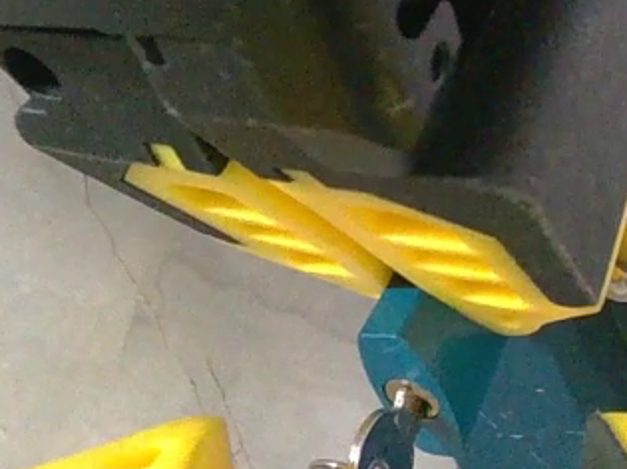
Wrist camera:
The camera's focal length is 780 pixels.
please estimate depth for the spot at (560, 165)
In centimetres, please.
Answer:
About 6.2 cm
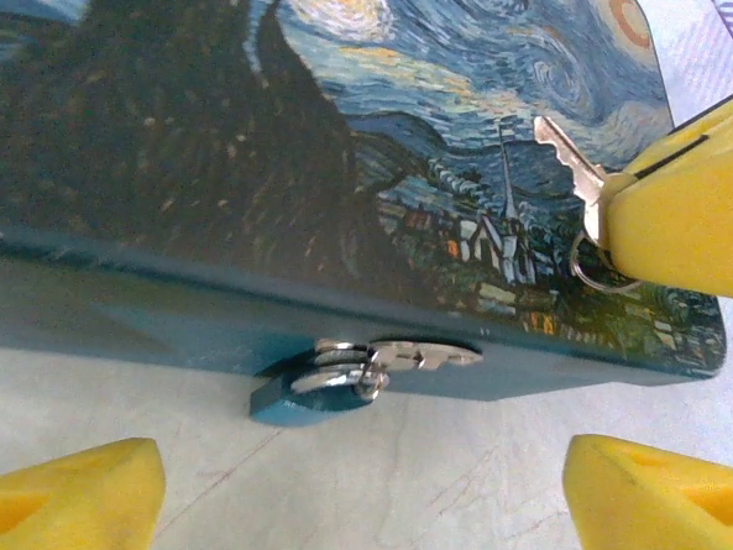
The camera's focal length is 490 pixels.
please estimate depth for the spot at (233, 4)
In centimetres, please.
Answer:
About 7.5 cm
